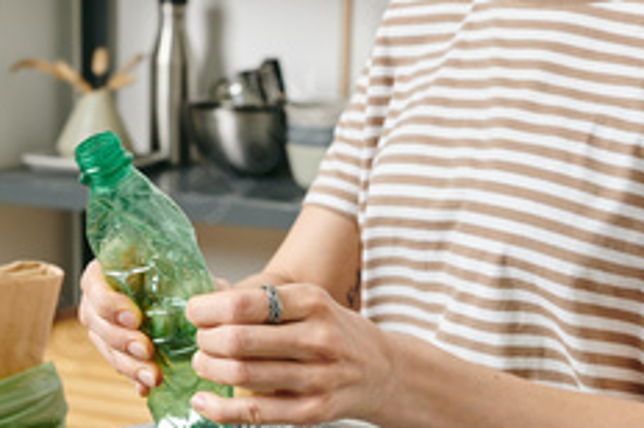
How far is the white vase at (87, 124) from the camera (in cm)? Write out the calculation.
Opposite edges: (55, 145), (130, 145)
True span ~ 12.7 cm
Span in pixels = 130 - 55 = 75 px
Focal length ~ 1560 px
Distance from the camera = focal length * true span / span in pixels = 1560 * 12.7 / 75 = 264.2 cm
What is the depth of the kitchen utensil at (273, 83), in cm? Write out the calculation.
Opposite edges: (268, 57), (278, 103)
True span ~ 7.6 cm
Span in pixels = sqrt((278 - 268)**2 + (103 - 57)**2) = 47 px
Distance from the camera = focal length * true span / span in pixels = 1560 * 7.6 / 47 = 252.3 cm
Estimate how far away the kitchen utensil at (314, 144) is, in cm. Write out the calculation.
Opposite edges: (307, 101), (308, 188)
True span ~ 13.3 cm
Span in pixels = sqrt((308 - 307)**2 + (188 - 101)**2) = 87 px
Distance from the camera = focal length * true span / span in pixels = 1560 * 13.3 / 87 = 238.5 cm
